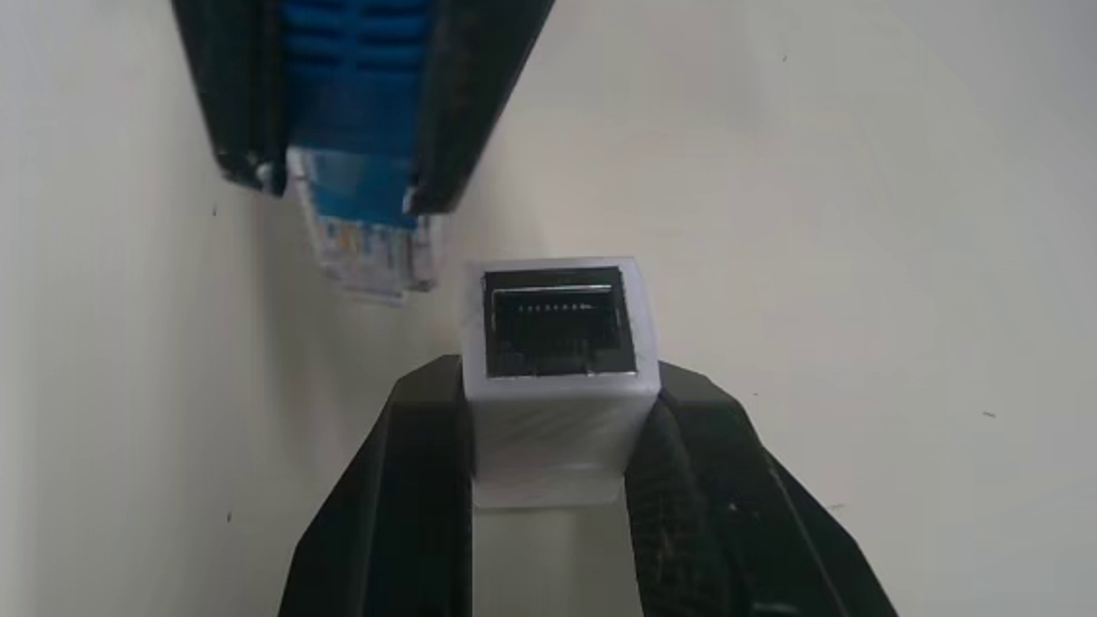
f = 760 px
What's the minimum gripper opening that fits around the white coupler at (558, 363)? 0.8 inches
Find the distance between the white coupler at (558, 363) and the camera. 3.2 inches
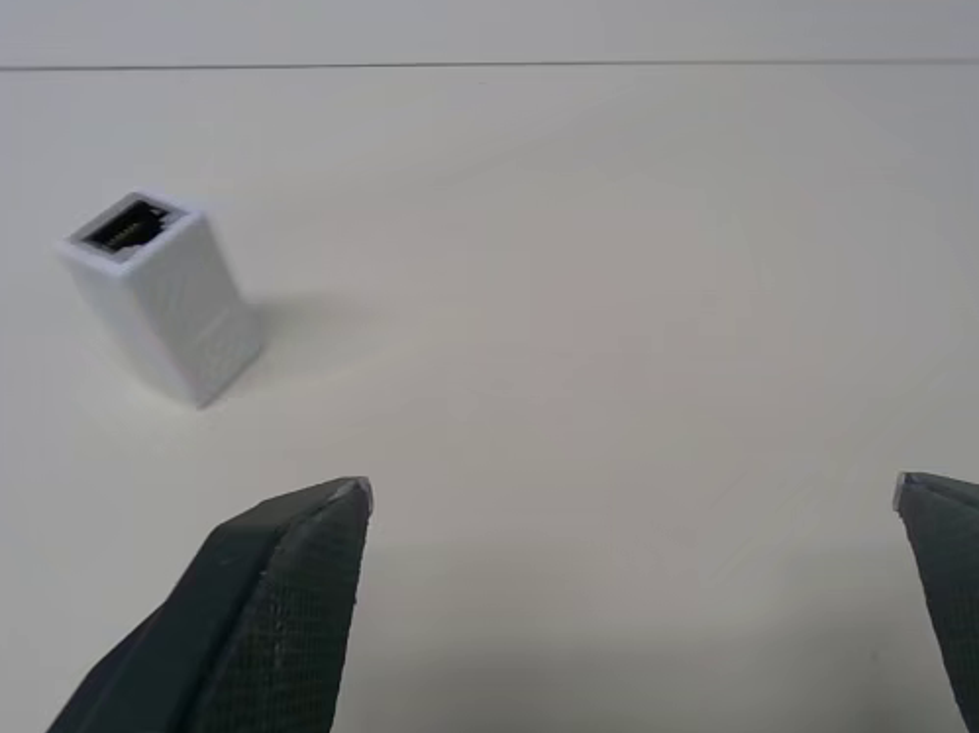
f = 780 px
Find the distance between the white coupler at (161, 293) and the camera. 5.5 inches
